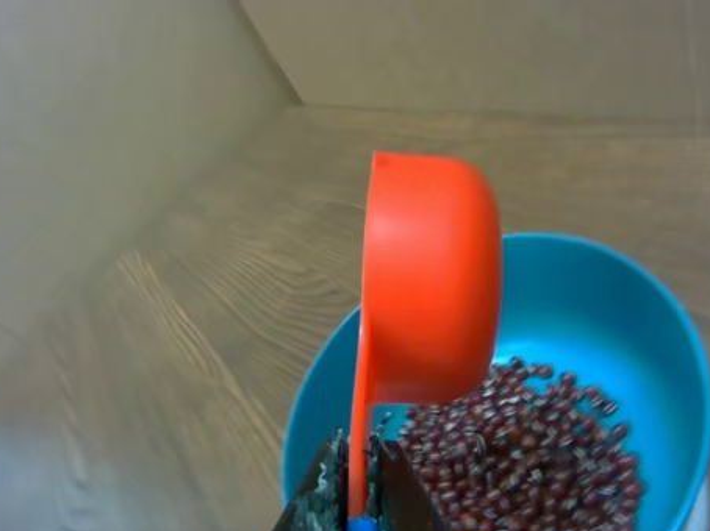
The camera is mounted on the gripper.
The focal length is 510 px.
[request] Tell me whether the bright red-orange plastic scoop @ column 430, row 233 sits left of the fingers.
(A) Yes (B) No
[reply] B
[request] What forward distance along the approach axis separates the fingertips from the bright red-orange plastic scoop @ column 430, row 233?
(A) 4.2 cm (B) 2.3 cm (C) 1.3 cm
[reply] B
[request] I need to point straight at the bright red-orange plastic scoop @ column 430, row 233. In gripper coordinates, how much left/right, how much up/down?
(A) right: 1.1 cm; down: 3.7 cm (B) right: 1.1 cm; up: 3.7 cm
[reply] B
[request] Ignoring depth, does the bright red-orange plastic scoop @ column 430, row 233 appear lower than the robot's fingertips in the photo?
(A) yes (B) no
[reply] B
